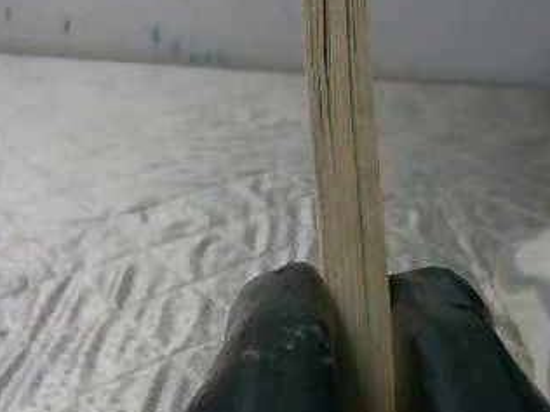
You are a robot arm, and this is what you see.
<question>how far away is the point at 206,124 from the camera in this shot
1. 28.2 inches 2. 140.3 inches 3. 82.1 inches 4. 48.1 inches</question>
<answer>4</answer>
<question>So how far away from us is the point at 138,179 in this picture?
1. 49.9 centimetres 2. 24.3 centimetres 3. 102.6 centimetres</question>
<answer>3</answer>
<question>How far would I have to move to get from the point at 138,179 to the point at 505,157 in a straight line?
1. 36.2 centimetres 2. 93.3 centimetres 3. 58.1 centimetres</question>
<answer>3</answer>
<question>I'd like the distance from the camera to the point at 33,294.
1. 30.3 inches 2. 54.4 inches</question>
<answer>1</answer>
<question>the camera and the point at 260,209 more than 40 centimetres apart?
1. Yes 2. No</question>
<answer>1</answer>
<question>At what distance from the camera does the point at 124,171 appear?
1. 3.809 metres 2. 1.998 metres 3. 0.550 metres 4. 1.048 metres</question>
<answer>4</answer>
